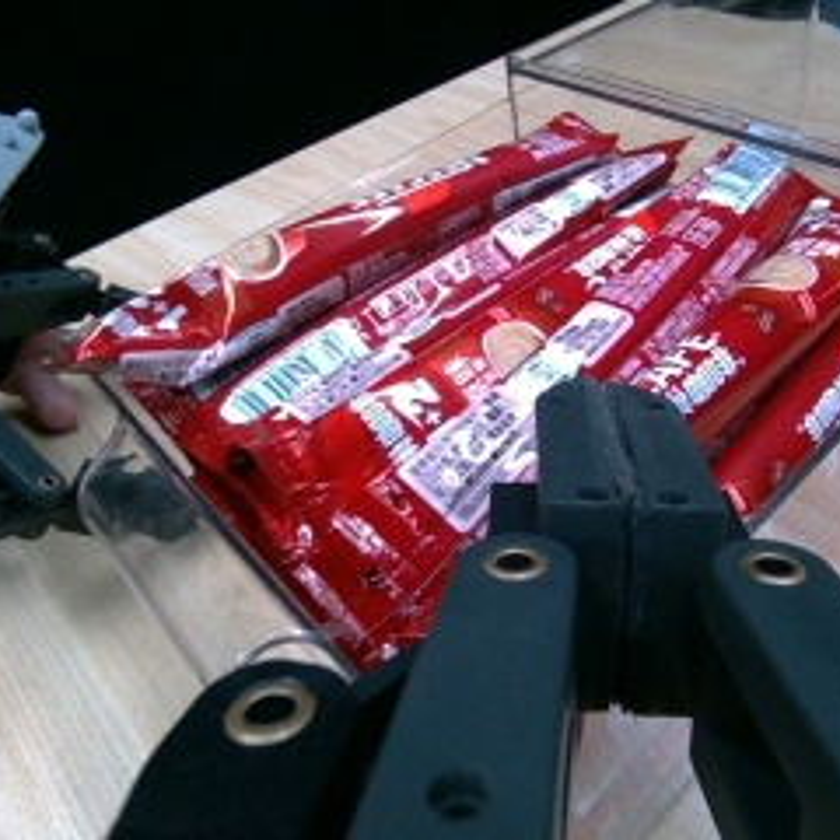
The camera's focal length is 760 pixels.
Question: How wide is the red sachet at [253, 292], so I know how far to open the claw?
Answer: 19 millimeters

